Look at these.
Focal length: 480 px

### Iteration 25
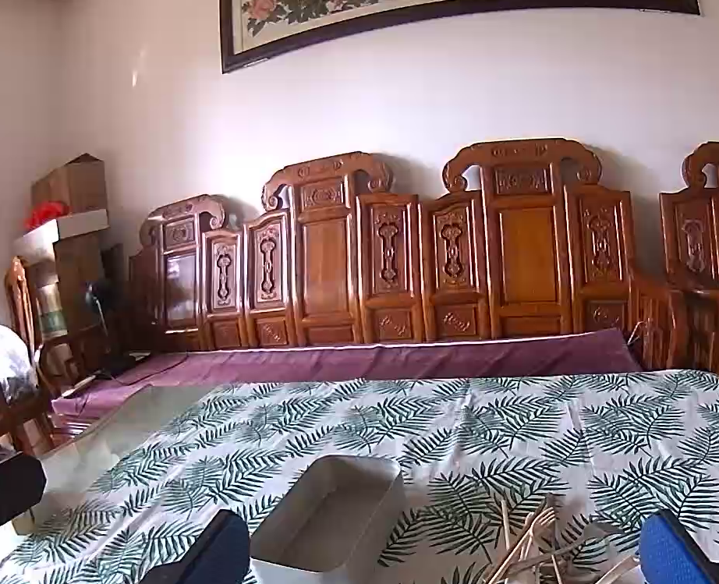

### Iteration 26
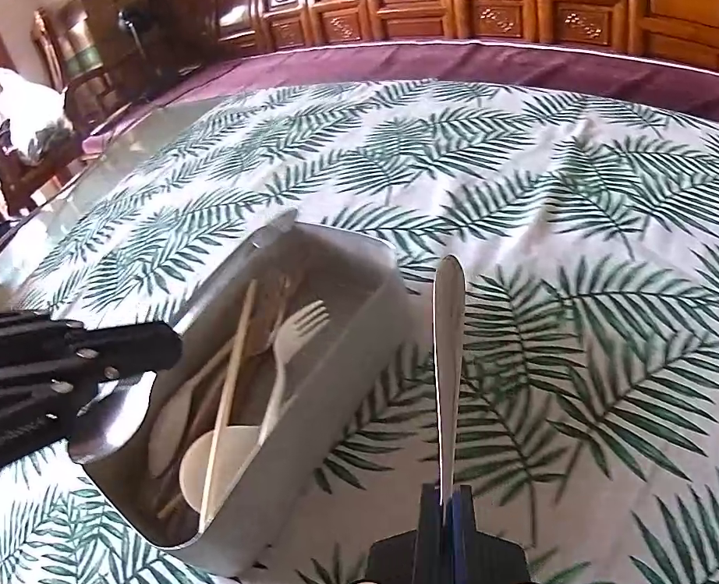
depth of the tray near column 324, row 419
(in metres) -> 0.24
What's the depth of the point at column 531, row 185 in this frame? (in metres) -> 0.38
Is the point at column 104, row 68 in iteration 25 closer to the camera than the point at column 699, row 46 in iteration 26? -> no
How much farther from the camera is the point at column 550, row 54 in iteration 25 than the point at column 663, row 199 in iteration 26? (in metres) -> 1.07
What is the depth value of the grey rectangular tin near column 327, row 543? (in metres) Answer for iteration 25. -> 0.50
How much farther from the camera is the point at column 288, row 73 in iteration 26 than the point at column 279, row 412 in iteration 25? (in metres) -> 0.31
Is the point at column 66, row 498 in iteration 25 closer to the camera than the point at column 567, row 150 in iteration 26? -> no
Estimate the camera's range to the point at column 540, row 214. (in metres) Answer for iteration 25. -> 1.46
